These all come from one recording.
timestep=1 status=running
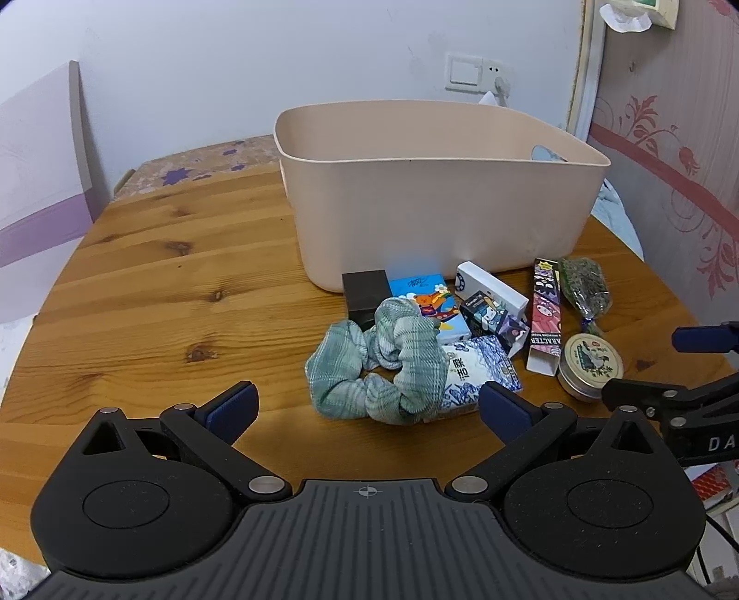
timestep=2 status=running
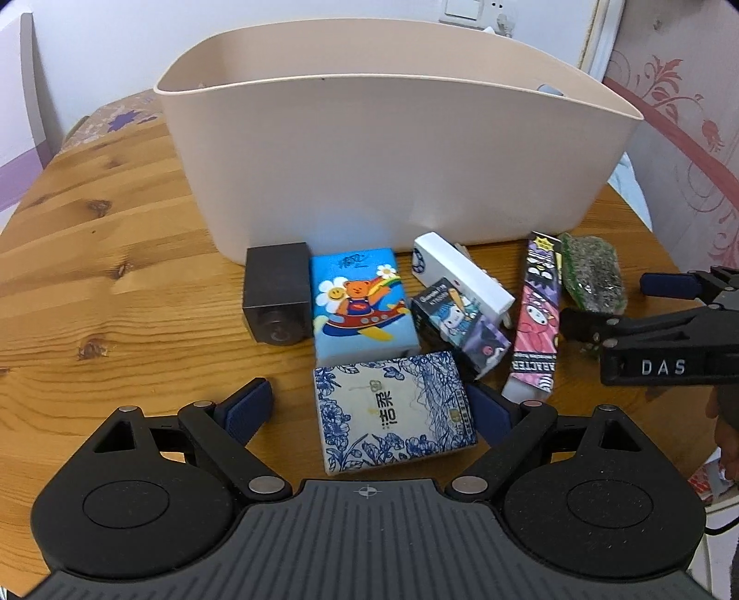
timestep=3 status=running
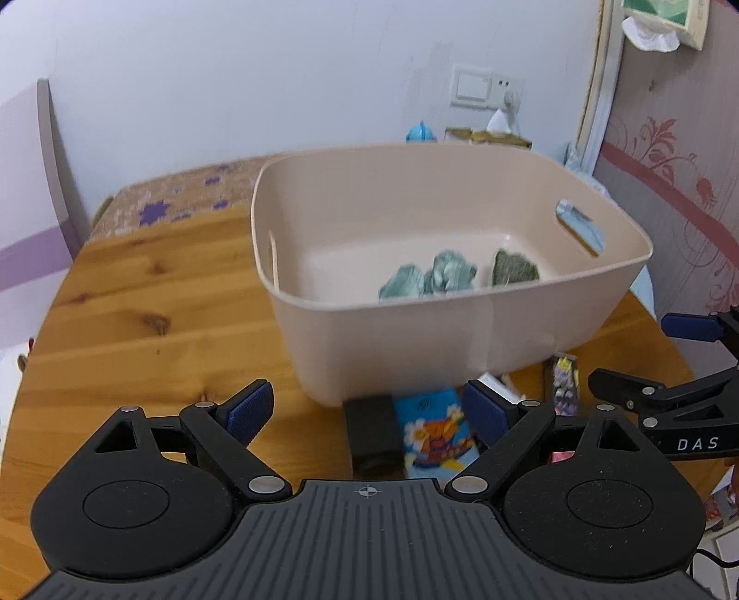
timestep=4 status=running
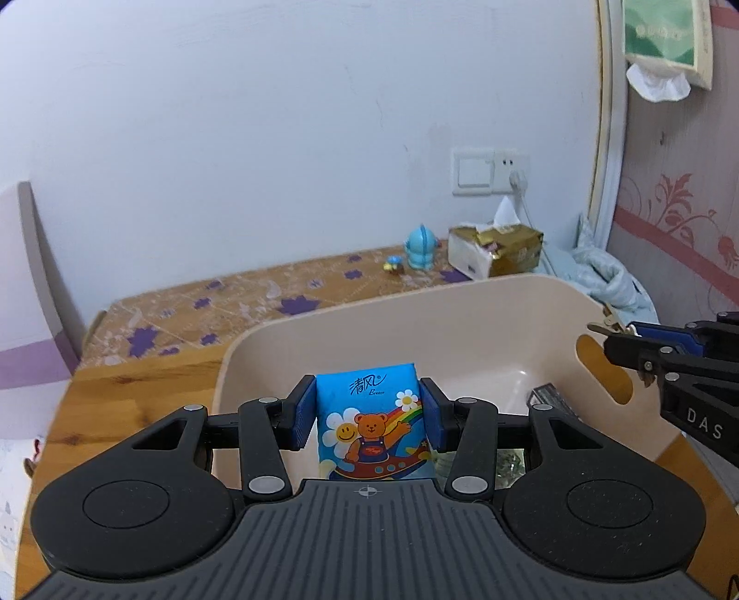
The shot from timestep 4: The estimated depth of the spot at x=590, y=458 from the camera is 6.1 cm.
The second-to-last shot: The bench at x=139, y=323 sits 29.2 cm from the camera.
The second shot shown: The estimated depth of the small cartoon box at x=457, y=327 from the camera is 16.0 cm.
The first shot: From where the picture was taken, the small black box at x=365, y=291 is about 24.0 cm away.
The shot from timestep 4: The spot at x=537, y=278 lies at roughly 29.3 cm from the camera.
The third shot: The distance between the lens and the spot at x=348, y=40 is 47.1 cm.
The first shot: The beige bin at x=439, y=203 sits 22.2 cm from the camera.
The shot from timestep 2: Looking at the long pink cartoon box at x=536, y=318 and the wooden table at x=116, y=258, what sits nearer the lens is the long pink cartoon box.
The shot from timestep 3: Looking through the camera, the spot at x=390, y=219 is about 35.3 cm away.
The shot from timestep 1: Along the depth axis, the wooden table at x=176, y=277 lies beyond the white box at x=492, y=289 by 5.6 cm.
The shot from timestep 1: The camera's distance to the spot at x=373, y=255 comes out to 24.7 cm.
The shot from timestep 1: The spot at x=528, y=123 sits 35.1 cm from the camera.
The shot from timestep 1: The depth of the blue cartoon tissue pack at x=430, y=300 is 24.7 cm.
